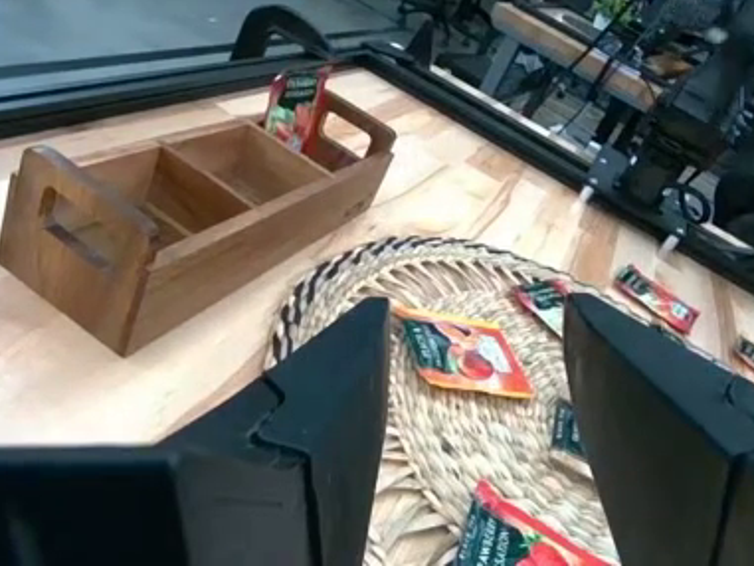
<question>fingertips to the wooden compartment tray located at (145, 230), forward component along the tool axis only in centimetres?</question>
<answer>14.1 cm</answer>
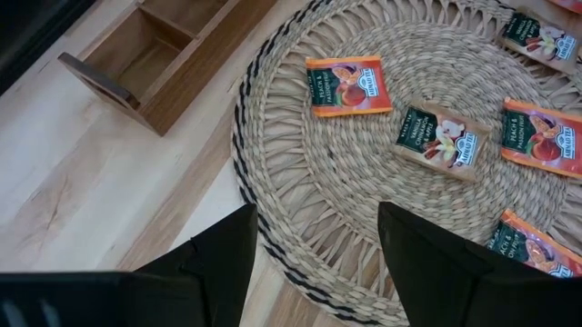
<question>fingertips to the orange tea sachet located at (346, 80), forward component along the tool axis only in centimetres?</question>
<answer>19.6 cm</answer>
